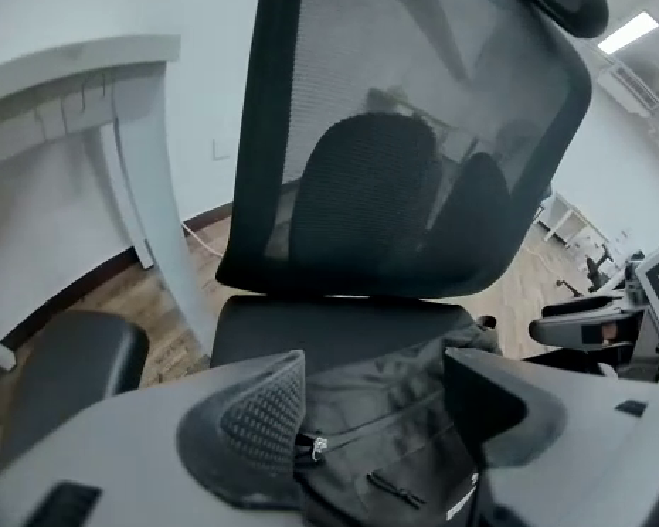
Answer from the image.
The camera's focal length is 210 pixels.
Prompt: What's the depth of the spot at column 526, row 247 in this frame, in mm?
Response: about 1767 millimeters

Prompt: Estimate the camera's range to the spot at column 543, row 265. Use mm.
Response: about 1592 millimeters

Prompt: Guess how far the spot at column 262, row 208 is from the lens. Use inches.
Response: about 9.0 inches

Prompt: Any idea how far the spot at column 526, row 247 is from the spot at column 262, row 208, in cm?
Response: about 273.5 centimeters

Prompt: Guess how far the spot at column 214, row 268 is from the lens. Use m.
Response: about 0.894 meters

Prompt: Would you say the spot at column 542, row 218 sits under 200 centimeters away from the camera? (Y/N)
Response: N

